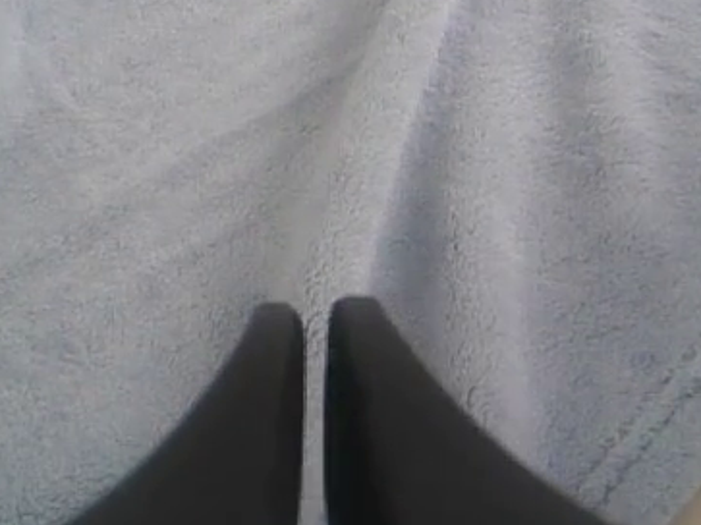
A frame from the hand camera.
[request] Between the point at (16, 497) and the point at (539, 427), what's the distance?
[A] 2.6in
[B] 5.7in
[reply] B
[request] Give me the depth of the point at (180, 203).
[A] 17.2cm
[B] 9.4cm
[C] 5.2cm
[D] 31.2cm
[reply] D
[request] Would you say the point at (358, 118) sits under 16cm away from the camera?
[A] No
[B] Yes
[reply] A
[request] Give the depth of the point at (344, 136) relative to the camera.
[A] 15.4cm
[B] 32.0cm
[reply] B
